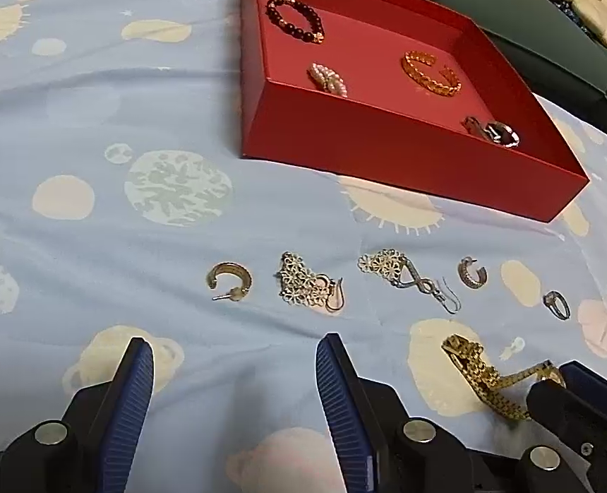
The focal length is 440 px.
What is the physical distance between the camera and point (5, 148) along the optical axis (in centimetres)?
17.8

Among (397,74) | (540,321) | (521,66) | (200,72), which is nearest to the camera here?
(540,321)

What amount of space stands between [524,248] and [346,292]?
14.7cm

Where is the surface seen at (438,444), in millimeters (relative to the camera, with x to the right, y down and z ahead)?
(28, 39, 77)

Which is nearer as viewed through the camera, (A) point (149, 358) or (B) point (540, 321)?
(A) point (149, 358)

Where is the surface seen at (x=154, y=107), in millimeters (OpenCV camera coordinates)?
(-82, -79, 228)

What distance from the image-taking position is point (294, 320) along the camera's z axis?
7.09 inches

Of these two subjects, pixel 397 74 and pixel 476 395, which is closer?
pixel 476 395

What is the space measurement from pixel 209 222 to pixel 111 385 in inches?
4.41

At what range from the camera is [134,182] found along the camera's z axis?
19.4 cm

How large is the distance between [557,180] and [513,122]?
0.348 ft

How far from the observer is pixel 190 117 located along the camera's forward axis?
0.763ft

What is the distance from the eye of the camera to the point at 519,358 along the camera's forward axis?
0.21m

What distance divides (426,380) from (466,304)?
0.182ft

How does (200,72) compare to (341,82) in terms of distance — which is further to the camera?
(341,82)

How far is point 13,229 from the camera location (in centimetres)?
15.6

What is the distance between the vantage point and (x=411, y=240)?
0.23 meters

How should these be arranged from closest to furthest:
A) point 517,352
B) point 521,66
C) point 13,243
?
point 13,243 < point 517,352 < point 521,66

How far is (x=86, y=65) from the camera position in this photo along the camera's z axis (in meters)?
0.23

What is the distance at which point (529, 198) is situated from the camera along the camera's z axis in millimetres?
272

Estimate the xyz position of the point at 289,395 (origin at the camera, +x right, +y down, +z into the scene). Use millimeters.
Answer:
(-4, 57, 161)

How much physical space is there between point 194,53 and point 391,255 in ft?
0.61

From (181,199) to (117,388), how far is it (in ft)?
0.40
